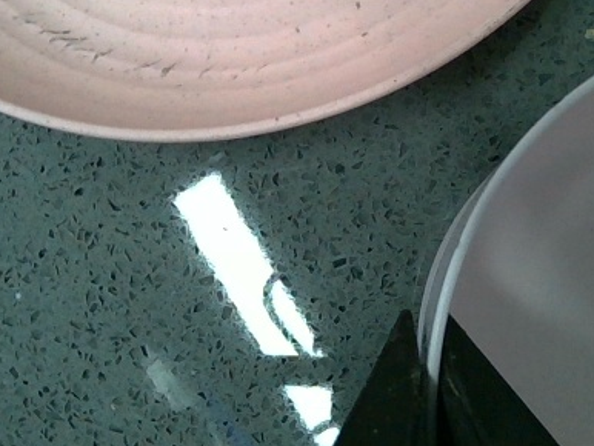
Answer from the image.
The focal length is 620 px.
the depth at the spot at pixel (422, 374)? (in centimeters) 8.6 cm
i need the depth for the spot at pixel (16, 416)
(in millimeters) 169 mm
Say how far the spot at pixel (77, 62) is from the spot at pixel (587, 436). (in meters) 0.155 m
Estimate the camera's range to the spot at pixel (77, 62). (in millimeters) 161 mm
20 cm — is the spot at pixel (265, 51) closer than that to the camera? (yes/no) yes
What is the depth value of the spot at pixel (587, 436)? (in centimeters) 13.9 cm
